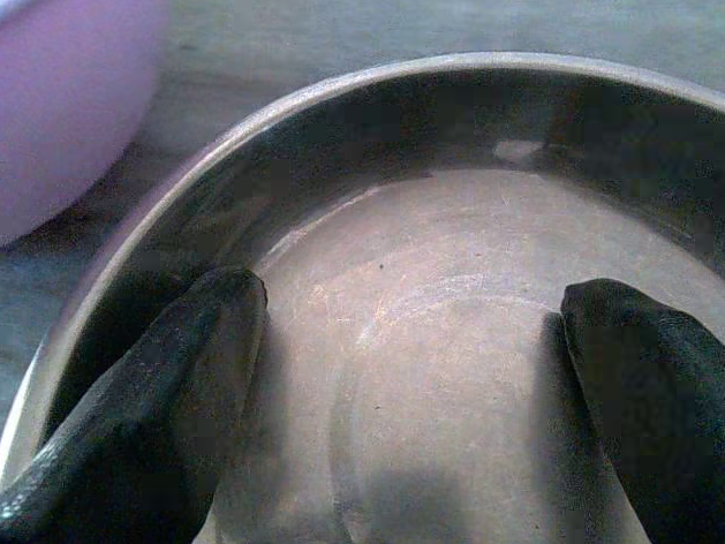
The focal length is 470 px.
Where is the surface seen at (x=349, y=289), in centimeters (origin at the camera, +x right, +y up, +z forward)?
(-0.3, -0.4, 10.8)

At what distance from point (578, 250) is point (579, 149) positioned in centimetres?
2.4

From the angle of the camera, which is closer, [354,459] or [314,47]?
[354,459]

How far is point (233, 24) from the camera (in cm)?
15.9

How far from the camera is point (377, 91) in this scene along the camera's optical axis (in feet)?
0.33

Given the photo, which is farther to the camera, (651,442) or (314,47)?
(314,47)

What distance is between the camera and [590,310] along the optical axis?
0.09m

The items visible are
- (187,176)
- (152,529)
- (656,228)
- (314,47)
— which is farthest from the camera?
(314,47)

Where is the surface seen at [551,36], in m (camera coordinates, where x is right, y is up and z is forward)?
(0.062, 0.078, 0.151)

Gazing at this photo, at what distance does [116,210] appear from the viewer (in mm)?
121

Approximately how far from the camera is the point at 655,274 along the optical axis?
4.30 inches

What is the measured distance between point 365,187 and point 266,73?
6.2cm

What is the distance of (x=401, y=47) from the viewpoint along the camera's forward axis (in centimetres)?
15.0

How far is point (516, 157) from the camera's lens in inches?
4.48

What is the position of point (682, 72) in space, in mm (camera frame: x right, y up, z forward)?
(98, 61, 141)

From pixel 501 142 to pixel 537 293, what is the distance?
37 millimetres

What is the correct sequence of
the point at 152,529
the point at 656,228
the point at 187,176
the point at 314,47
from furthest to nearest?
the point at 314,47 > the point at 656,228 > the point at 187,176 > the point at 152,529

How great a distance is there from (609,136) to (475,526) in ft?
0.29

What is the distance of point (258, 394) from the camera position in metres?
0.10

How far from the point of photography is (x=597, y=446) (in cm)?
9.5

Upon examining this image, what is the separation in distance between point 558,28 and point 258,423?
0.501ft

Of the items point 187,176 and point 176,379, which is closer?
point 176,379

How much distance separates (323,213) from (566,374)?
66mm
